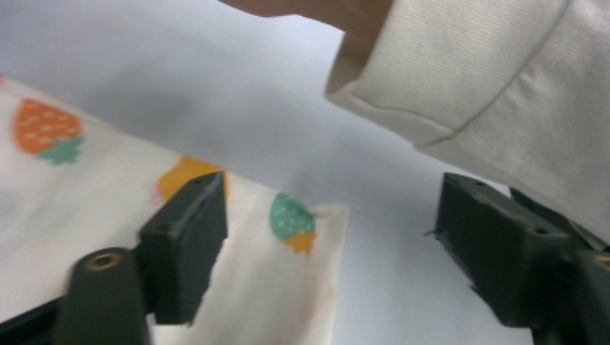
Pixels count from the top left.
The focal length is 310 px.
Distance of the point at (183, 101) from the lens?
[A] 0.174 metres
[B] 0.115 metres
A
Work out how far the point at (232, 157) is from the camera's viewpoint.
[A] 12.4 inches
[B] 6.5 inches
B
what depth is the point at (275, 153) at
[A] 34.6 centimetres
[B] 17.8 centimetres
B
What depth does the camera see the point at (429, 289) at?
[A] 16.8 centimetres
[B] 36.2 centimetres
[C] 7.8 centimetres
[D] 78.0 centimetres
A
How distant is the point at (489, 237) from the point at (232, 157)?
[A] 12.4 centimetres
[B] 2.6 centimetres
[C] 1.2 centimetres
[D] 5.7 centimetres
A
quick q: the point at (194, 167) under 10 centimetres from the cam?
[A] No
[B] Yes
A
